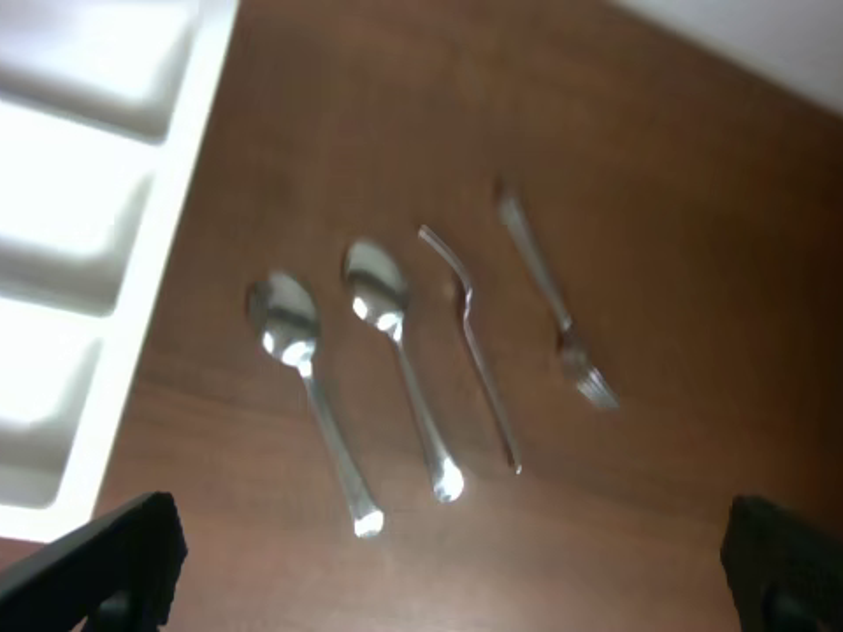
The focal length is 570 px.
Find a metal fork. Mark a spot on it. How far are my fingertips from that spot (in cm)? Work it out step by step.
Where the fingertips would meet: pixel (445, 523), depth ≈ 9.5 cm
Metal fork: pixel (582, 371), depth ≈ 44.8 cm
Ahead = object depth - fingertip depth = 44.8 - 9.5 = 35.3 cm
Right of the fingertips ≈ 10.7 cm
Down from the fingertips ≈ 1.0 cm
Total distance = sqrt(ahead^2 + right^2 + down^2) = sqrt(35.3^2 + 10.7^2 + 1.0^2) = 36.9 cm
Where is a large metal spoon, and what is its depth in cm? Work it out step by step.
Location: (281, 304)
Edges: (268, 282), (382, 527)
Size in pixels = sqrt((382 - 268)^2 + (527 - 282)^2) = 270 px
Actual size ≈ 18.3 cm
Depth = focal length * actual size / size in pixels = 570 * 18.3 / 270 = 38.6 cm
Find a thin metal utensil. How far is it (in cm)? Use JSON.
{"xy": [425, 234], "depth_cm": 41.8}
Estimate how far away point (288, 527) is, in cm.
37.0
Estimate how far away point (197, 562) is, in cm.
35.1
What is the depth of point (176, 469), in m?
0.352
